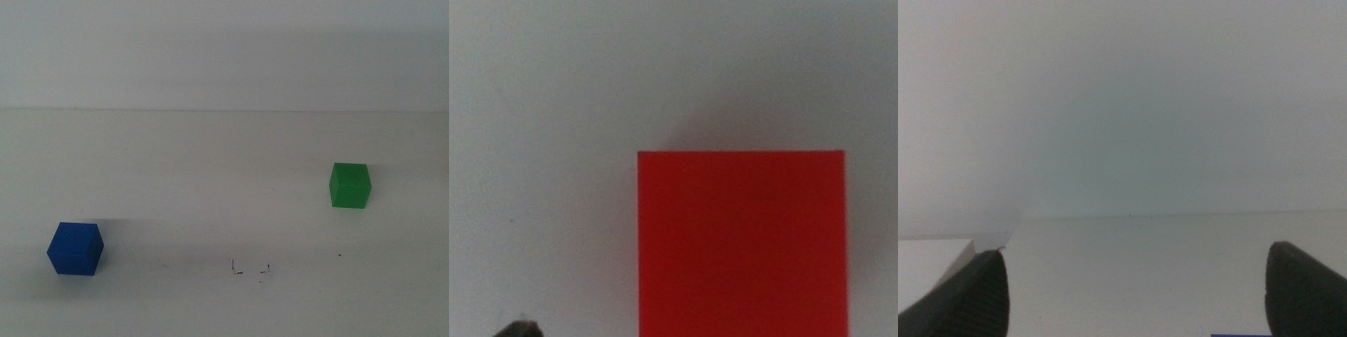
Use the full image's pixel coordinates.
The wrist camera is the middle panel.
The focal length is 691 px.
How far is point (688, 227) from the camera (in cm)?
15.2
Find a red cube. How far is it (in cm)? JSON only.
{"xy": [742, 258], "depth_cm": 15.2}
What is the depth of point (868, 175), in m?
0.207
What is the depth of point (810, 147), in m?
0.206
